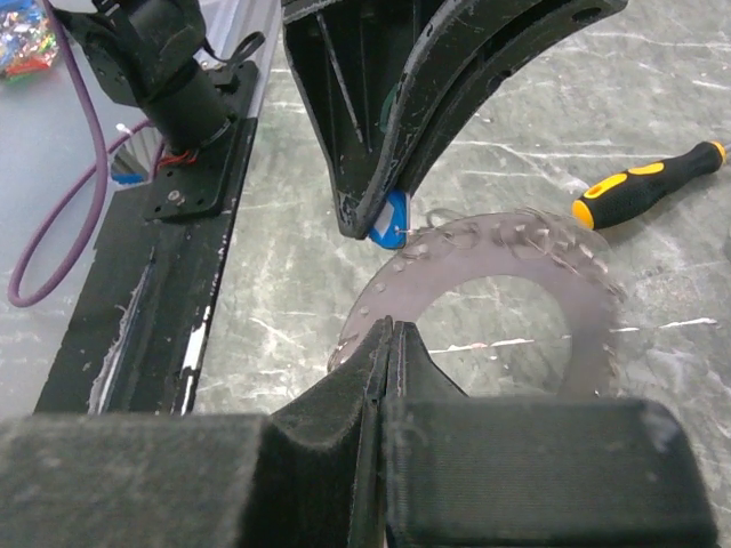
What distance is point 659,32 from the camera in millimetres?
382

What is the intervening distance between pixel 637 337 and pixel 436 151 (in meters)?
0.176

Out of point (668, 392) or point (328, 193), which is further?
point (328, 193)

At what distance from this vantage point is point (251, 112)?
48.8 cm

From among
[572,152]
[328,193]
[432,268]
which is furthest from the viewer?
[328,193]

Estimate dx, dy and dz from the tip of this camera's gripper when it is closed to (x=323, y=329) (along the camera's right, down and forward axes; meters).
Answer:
(-0.036, 0.018, 0.181)

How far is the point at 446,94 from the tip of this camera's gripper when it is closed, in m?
0.075

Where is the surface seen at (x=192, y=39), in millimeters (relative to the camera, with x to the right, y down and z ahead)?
(-133, -181, 395)

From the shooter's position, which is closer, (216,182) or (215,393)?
(215,393)

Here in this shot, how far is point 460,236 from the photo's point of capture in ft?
0.557

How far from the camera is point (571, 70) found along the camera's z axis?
0.389 meters

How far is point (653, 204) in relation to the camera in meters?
0.302

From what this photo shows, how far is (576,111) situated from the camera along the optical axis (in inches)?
14.34

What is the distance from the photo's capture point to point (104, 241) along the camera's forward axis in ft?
1.447

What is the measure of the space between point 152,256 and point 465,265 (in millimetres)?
314

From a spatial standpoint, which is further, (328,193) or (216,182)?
(216,182)

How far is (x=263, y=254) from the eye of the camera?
1.257 ft

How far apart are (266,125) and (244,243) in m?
0.137

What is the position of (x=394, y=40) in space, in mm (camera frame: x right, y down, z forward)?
(9, -73, 153)

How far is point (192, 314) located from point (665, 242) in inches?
12.71

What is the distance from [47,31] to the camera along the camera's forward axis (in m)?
0.660

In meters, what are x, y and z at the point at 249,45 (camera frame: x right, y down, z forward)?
(-0.123, -0.245, 0.541)

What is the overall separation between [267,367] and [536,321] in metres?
0.173

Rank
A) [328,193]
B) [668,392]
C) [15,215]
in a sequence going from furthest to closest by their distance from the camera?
[15,215]
[328,193]
[668,392]

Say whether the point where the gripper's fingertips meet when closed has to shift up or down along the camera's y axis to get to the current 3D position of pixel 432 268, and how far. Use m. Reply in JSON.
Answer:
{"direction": "up", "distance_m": 0.020}

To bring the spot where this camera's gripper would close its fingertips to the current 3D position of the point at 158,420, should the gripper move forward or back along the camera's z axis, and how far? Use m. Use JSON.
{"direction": "back", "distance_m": 0.114}

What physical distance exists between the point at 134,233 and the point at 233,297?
0.127 m
